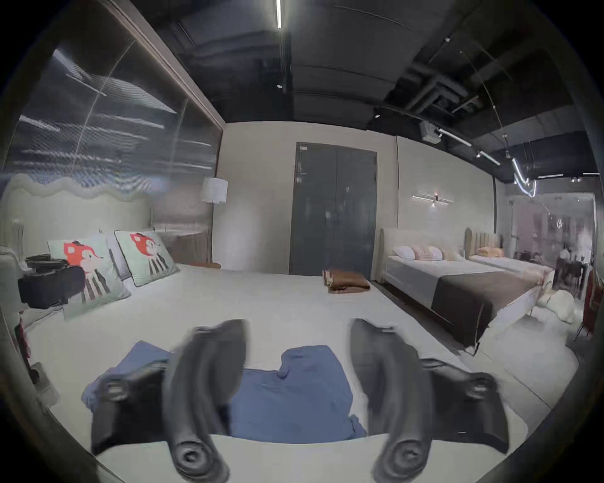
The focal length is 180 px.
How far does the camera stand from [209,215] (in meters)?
2.703

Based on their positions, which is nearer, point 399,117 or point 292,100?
point 292,100

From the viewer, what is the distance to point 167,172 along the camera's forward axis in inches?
61.27

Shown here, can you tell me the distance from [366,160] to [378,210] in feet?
3.029

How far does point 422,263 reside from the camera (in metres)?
2.042

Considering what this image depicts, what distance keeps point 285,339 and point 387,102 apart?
409.7 cm

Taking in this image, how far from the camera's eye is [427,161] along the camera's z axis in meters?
2.811

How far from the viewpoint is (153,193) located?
138.1cm

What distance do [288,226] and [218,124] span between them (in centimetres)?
223.3

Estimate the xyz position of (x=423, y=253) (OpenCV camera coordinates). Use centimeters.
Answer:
(191.8, 17.0, 240.1)

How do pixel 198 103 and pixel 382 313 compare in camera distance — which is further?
pixel 198 103

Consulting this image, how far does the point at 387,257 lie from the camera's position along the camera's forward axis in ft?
8.893

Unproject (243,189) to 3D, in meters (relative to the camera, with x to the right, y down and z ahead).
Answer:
(-0.987, -0.895, 2.818)

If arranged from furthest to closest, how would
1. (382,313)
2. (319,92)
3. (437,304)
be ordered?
(319,92) > (437,304) > (382,313)

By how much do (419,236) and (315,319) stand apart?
2928 mm

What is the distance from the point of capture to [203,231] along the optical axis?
8.254ft

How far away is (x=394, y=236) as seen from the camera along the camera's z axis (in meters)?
2.760

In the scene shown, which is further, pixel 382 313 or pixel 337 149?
pixel 337 149

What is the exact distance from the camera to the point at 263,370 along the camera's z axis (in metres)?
0.388

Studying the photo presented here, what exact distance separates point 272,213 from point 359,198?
1485 mm

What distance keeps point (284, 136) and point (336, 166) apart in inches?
41.52

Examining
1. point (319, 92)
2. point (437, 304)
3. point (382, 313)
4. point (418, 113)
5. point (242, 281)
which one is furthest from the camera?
point (418, 113)

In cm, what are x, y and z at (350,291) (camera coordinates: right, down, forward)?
(29.1, 29.7, 102.3)
